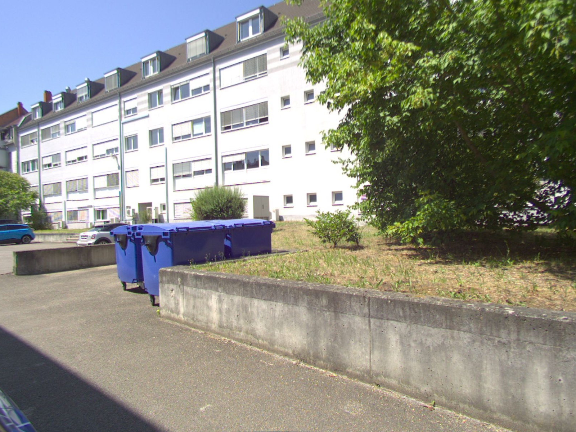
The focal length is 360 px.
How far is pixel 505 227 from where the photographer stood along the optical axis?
17.3 feet

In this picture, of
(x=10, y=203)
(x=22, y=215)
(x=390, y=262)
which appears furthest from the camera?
(x=22, y=215)

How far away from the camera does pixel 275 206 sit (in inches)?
911

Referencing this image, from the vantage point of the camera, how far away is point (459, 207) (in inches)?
214

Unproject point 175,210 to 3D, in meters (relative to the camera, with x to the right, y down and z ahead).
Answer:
(-8.95, -0.44, 28.36)

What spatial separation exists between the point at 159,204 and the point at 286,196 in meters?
12.3

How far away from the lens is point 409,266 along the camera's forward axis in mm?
4464

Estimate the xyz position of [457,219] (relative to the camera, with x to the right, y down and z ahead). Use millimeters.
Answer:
(2350, 49, 5048)

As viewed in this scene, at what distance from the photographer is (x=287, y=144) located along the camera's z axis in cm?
2259

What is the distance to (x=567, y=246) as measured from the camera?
6.10 m

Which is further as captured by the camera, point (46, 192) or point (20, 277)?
point (46, 192)

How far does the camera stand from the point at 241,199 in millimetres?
20379

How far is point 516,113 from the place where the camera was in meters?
5.07

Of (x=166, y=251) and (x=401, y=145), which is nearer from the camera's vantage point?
(x=166, y=251)

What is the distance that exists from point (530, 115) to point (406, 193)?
93.6 inches

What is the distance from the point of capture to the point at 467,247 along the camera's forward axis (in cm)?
612

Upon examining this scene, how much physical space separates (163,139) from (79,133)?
13145 millimetres

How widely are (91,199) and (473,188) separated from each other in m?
36.5

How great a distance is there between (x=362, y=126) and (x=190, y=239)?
11.0ft

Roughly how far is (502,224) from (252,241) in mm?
4037

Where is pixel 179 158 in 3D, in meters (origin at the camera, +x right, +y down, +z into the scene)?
(-8.49, -4.37, 27.89)

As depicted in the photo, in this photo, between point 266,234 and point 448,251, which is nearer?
point 448,251

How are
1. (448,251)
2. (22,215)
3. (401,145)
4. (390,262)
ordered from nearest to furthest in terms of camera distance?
1. (390,262)
2. (448,251)
3. (401,145)
4. (22,215)
